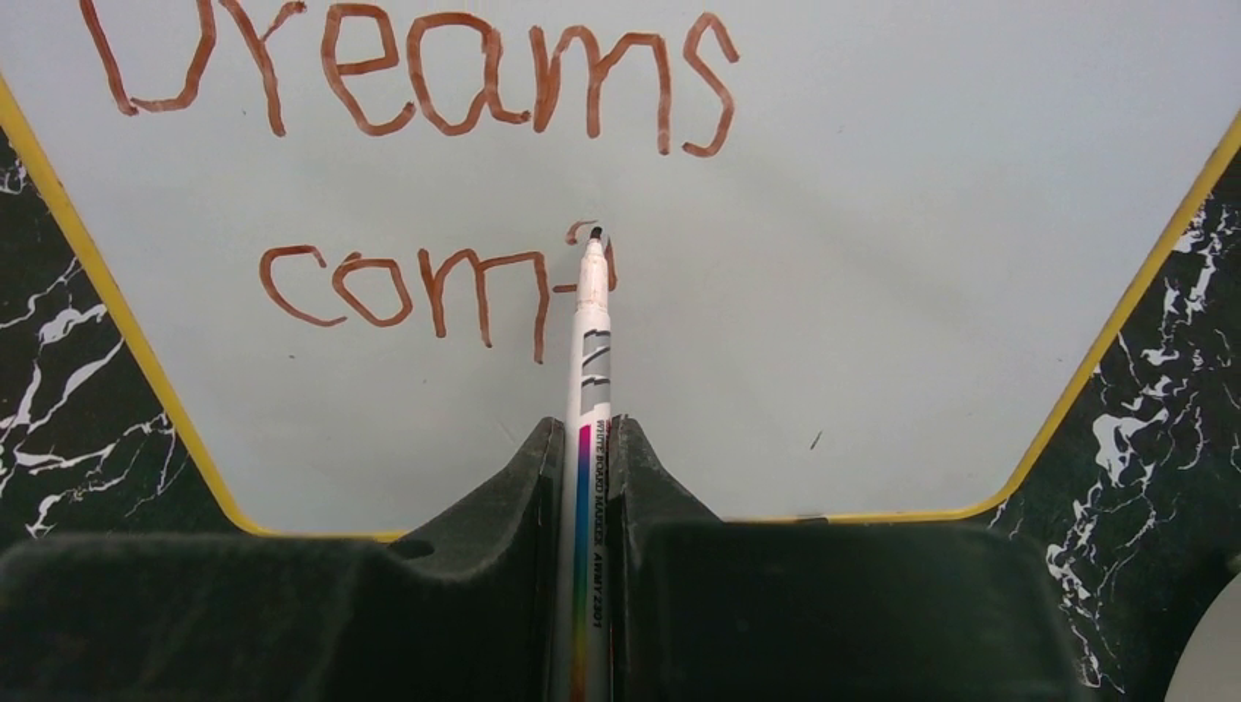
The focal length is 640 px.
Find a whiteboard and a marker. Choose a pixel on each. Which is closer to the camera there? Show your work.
Whiteboard: pixel (881, 179), depth ≈ 19.1 cm
Marker: pixel (583, 628), depth ≈ 10.6 cm
Depths: 10.6 < 19.1
Closer: marker
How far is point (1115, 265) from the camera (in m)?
0.216
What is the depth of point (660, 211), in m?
0.192
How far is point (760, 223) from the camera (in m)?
0.197
